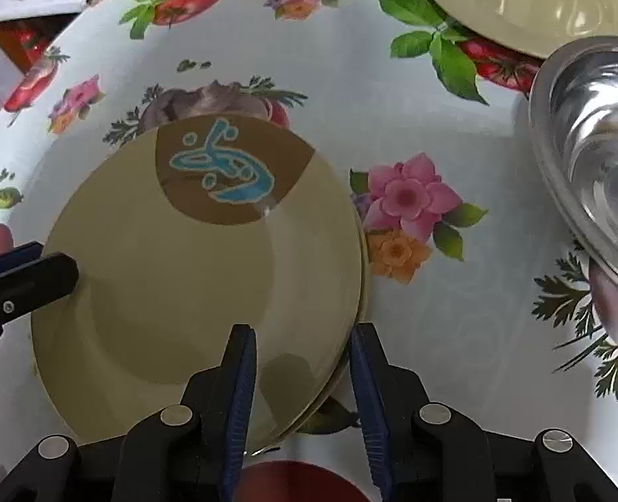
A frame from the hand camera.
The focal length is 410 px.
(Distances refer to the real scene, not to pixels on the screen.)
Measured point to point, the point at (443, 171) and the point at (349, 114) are 2.1 inches apart.
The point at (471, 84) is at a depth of 7.0 inches.
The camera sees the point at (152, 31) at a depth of 10.4 inches.
